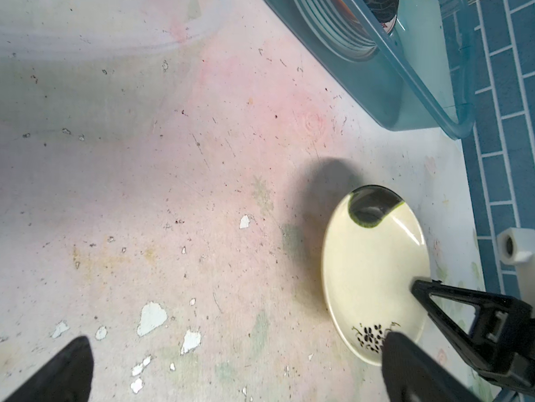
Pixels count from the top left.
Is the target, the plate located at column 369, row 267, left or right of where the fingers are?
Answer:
Right
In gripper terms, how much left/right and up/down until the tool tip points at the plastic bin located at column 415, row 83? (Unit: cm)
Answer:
18 cm to the right, then 3 cm up
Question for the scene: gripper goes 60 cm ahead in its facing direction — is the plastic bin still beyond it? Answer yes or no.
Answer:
No
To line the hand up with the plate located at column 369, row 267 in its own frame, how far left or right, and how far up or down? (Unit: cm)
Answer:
14 cm to the right, then 13 cm down
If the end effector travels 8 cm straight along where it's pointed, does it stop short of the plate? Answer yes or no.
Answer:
Yes
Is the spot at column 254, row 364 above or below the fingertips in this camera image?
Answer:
Below
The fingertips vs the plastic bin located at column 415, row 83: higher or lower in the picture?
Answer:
Lower
